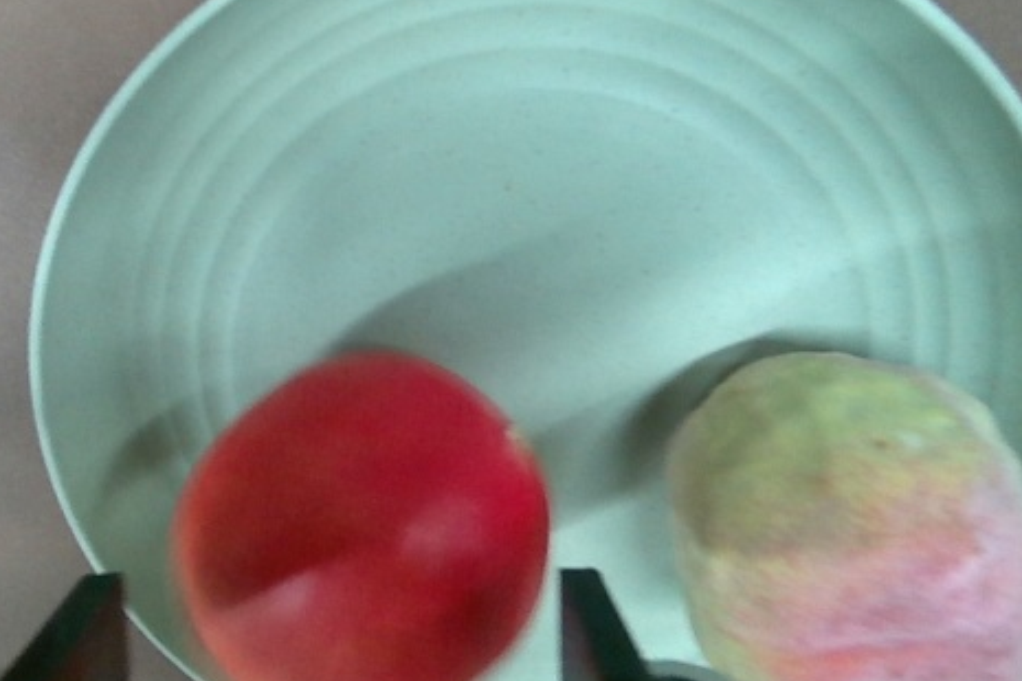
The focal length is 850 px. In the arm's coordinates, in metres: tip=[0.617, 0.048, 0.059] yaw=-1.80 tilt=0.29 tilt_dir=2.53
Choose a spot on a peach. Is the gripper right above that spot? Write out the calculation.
Peach: pixel (856, 539)
Spot straight below the gripper: (342, 600)
Gap right in the picture ≈ 0.092 m
Gap up in the picture ≈ 0.018 m
Picture right, in the arm's axes = (cos(yaw), sin(yaw)) = (cos(-1.80), sin(-1.80)) = (-0.227, -0.974)
Picture up, in the arm's axes = (-sin(yaw), cos(yaw)) = (0.974, -0.227)
Move = gap right × picture right + gap up × picture up = 0.092 × (-0.227, -0.974) + 0.018 × (0.974, -0.227) = (-0.003, -0.094) m
New position = tip + move = (0.617, 0.048) + (-0.003, -0.094) = (0.614, -0.046) m
Distance to move = √((-0.003)² + (-0.094)²) = 0.094 m
Lined up (within 0.02 m)? 0.094 ≥ 0.02, so no
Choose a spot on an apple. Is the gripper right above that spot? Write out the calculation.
Apple: pixel (361, 539)
Spot straight below the gripper: (342, 600)
Gap right in the picture ≈ 0.003 m
Gap up in the picture ≈ 0.014 m
Picture right, in the arm's axes = (cos(yaw), sin(yaw)) = (cos(-1.80), sin(-1.80)) = (-0.227, -0.974)
Picture up, in the arm's axes = (-sin(yaw), cos(yaw)) = (0.974, -0.227)
Move = gap right × picture right + gap up × picture up = 0.003 × (-0.227, -0.974) + 0.014 × (0.974, -0.227) = (0.013, -0.006) m
New position = tip + move = (0.617, 0.048) + (0.013, -0.006) = (0.630, 0.042) m
Distance to move = √(0.013² + (-0.006)²) = 0.014 m
Lined up (within 0.02 m)? 0.014 < 0.02, so yes
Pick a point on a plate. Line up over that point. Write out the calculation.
Plate: pixel (570, 135)
Spot straight below the gripper: (342, 600)
Gap right in the picture ≈ 0.043 m
Gap up in the picture ≈ 0.078 m
Picture right, in the arm's axes = (cos(yaw), sin(yaw)) = (cos(-1.80), sin(-1.80)) = (-0.227, -0.974)
Picture up, in the arm's axes = (-sin(yaw), cos(yaw)) = (0.974, -0.227)
Move = gap right × picture right + gap up × picture up = 0.043 × (-0.227, -0.974) + 0.078 × (0.974, -0.227) = (0.066, -0.060) m
New position = tip + move = (0.617, 0.048) + (0.066, -0.060) = (0.683, -0.012) m
Distance to move = √(0.066² + (-0.060)²) = 0.089 m
Lined up to begin with (within 0.02 m)? 0.089 ≥ 0.02, so no
